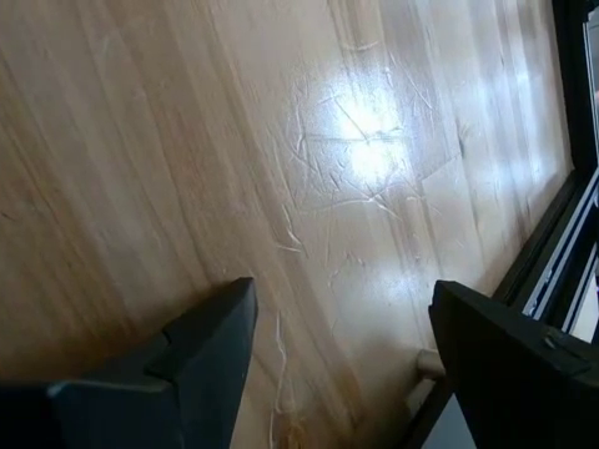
**Could you work out the distance between point column 137, row 251 and point column 388, row 112? Report lengths in cm. Leave out the unit.**
10.8

**By what amount is point column 399, row 309 deeper than point column 125, row 173? Report lengths in cm. Leave out the unit.**
7.0

**How far is point column 388, row 112 from me, looking through this camera? Report lengths in cm. Leave out the unit.**
15.5

**Estimate the distance from the camera to point column 458, row 151. Report lengths in cm. Leave out the unit.**
19.5

**does point column 517, row 287 sit further than 40 cm away from the lens
Yes or no?**
no

**How far off is point column 137, row 251 from whoever took this picture? Report lengths in cm. Leave out the unit.**
8.9

**Compute the depth of point column 150, row 82 in camera coordinates. Report lengths in cm. Leave out the unit.**
9.2

